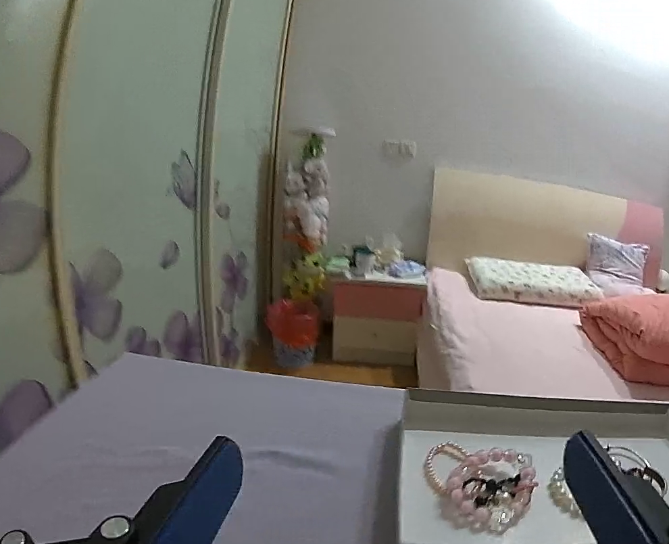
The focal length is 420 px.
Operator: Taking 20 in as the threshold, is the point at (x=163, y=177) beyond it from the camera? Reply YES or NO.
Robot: YES
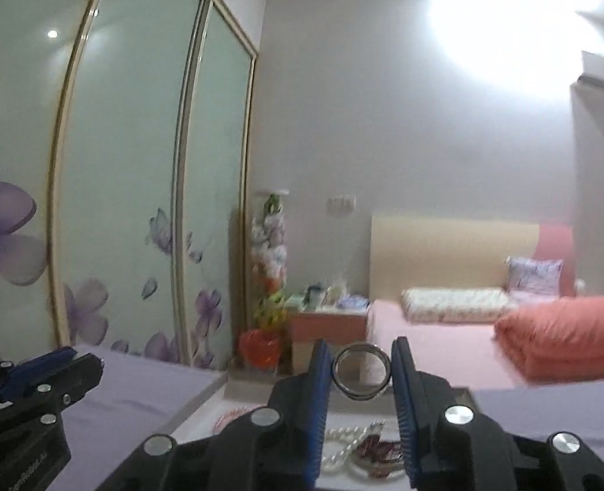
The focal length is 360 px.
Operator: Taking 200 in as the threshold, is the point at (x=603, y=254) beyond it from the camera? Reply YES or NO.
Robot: NO
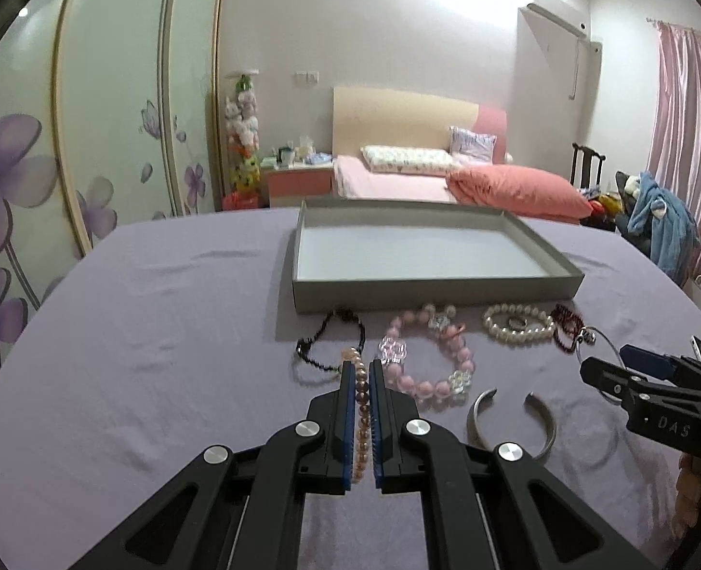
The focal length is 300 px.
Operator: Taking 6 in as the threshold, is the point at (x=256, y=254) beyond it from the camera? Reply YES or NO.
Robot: YES
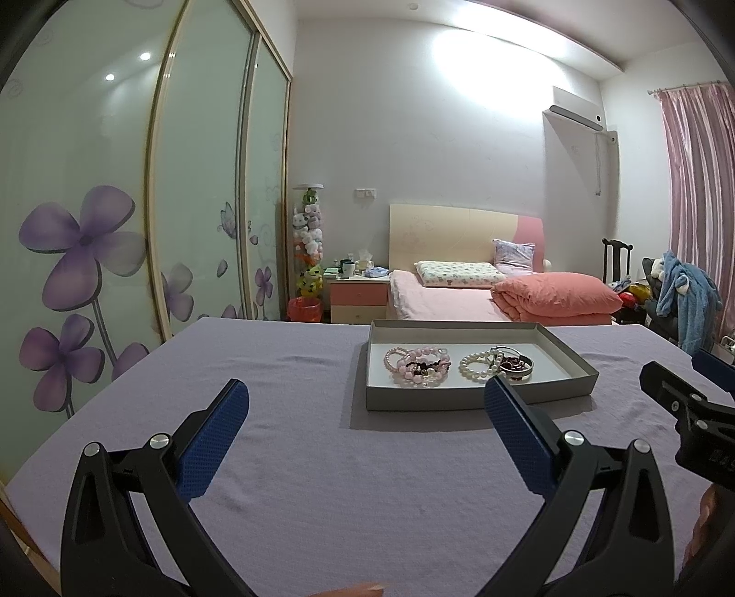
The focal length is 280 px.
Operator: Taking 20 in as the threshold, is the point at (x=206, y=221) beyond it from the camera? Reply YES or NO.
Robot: YES
